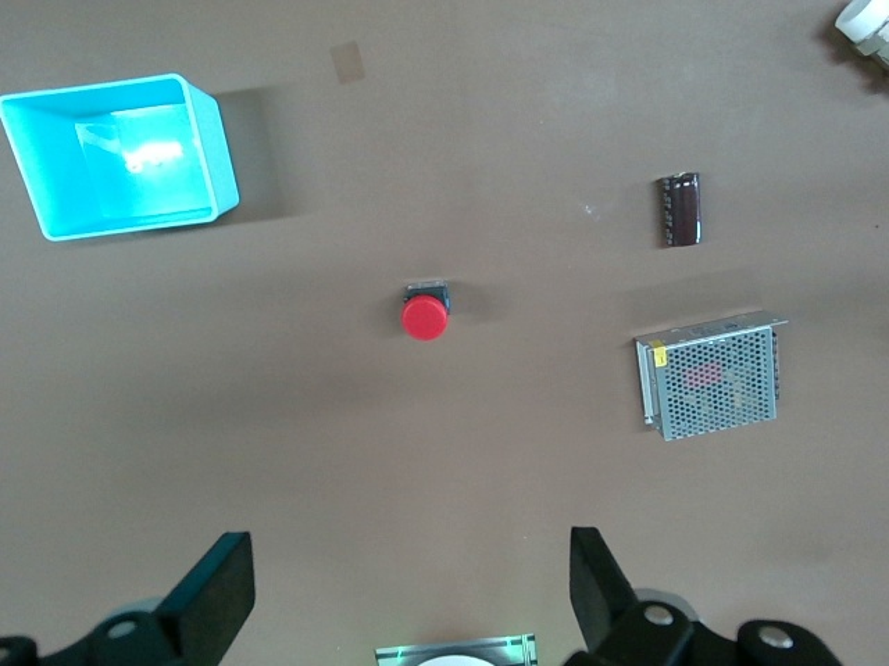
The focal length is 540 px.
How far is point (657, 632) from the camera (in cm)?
9.9
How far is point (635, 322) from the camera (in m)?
0.53
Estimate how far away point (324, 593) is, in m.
0.63
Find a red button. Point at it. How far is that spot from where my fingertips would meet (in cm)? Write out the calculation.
Where the fingertips would meet: at (415, 542), depth ≈ 16.4 cm
Red button: at (424, 312), depth ≈ 44.5 cm
Forward = object depth - fingertip depth = 44.5 - 16.4 = 28.1 cm
Right of the fingertips ≈ -1.0 cm
Down from the fingertips ≈ -8.4 cm
Total distance = √(forward² + right² + down²) = √(28.1² + (-1.0)² + (-8.4)²) = 29.3 cm
